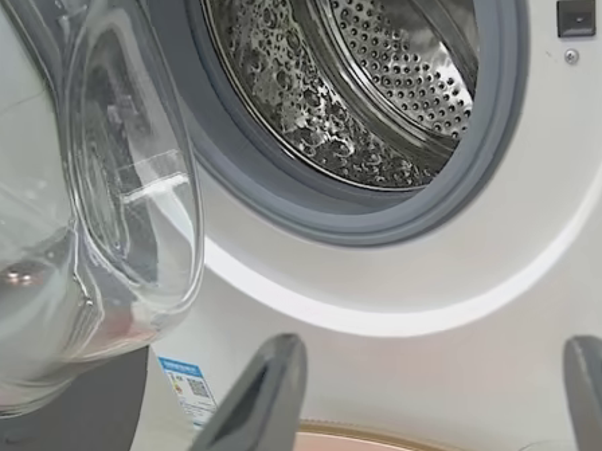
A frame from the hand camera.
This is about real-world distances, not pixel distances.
how far is it the spot at pixel (380, 367) to the spot at pixel (281, 153)
Tell me briefly. -> Around 21.4 centimeters.
How far into the scene is the spot at pixel (351, 275), counting from the camera? Answer in a sentence. -> The spot at pixel (351, 275) sits about 59.7 centimeters away.
The spot at pixel (446, 44) further away than the spot at pixel (281, 153)? -> Yes
Range to the spot at pixel (329, 321)? Answer in a sentence. -> It's about 61.3 centimeters away.
